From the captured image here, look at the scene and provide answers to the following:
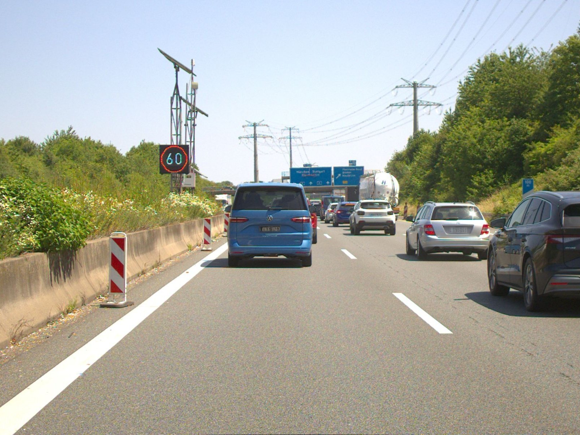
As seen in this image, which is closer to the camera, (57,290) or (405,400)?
(405,400)

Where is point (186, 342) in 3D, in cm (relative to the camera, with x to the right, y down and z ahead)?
(-109, 130, 1300)

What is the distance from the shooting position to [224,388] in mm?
9854

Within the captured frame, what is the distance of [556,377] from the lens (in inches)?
416

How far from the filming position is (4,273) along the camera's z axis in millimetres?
12769

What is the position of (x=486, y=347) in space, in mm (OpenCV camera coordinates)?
(2011, 1322, 12694)

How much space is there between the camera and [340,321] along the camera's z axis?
50.5 feet

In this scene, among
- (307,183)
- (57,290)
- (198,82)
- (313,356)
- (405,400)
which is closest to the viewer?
(405,400)

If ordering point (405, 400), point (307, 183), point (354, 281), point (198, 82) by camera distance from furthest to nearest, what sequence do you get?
point (198, 82), point (307, 183), point (354, 281), point (405, 400)

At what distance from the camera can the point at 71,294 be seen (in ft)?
53.0

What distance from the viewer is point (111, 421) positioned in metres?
8.45

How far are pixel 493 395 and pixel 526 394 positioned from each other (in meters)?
0.25

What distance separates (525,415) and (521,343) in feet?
14.3

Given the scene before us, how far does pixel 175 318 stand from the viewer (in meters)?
15.7

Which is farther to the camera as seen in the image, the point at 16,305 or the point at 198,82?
the point at 198,82

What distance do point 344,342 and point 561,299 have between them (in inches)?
151

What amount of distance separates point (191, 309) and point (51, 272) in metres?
2.28

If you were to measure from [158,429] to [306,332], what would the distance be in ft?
20.6

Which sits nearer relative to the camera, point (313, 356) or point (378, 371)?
point (378, 371)

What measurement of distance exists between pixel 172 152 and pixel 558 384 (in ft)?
125

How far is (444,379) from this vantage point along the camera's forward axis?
34.6 ft

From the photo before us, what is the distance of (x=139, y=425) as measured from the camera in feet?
27.2

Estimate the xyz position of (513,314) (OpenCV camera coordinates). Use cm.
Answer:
(292, 127, 1627)
